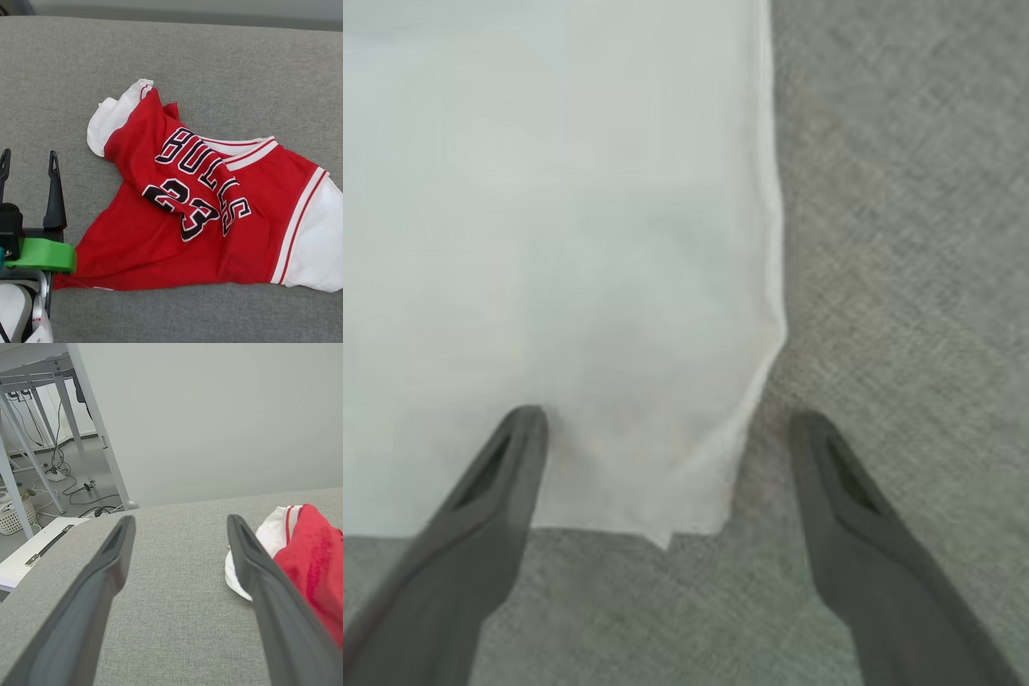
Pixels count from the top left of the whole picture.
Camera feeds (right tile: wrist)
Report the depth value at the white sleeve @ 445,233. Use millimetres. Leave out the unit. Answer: 98
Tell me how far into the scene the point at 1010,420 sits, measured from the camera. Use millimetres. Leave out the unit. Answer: 100
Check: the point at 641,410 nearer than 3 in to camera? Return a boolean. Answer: False
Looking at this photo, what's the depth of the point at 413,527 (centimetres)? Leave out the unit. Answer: 10.6
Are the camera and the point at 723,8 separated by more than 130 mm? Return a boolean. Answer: False
